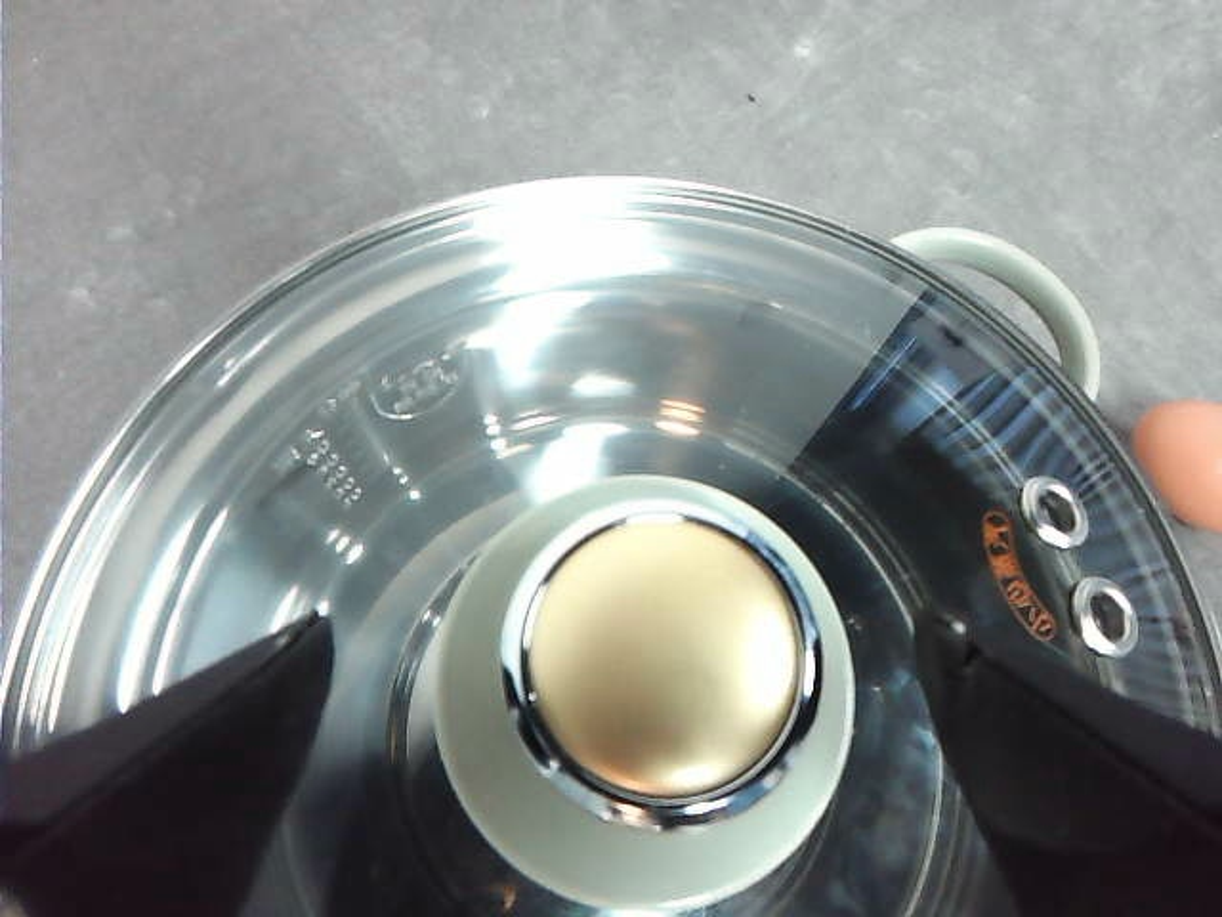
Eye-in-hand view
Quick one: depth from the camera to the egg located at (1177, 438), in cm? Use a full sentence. From where the picture was taken, the egg located at (1177, 438) is about 32.1 cm away.
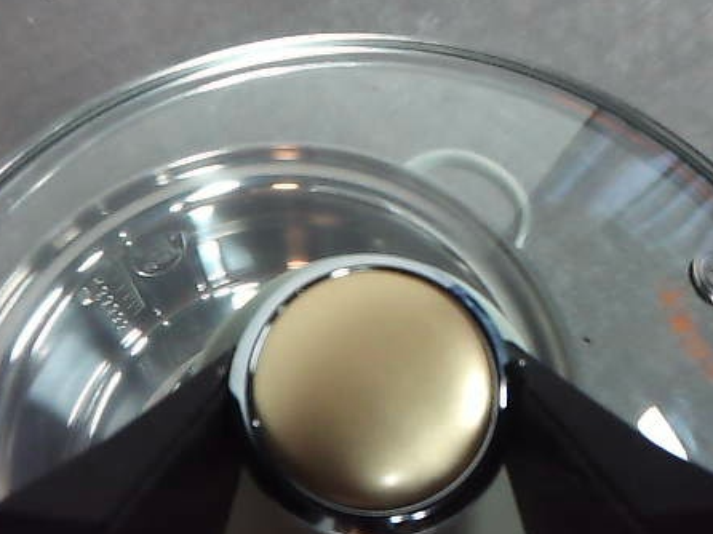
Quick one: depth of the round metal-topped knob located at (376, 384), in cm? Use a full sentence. From where the picture was taken, the round metal-topped knob located at (376, 384) is about 10.2 cm away.
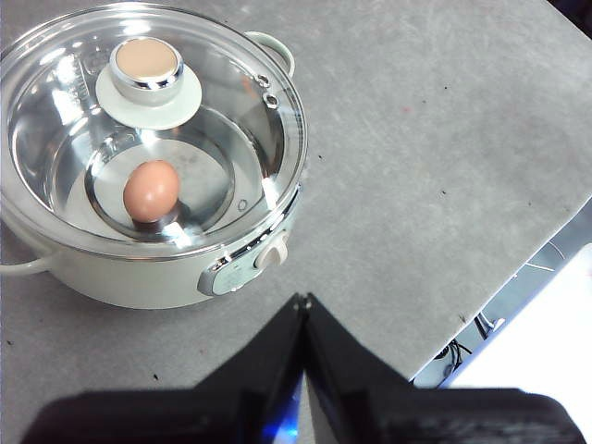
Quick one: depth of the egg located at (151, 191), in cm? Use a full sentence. From where the picture was taken, the egg located at (151, 191) is about 34.7 cm away.
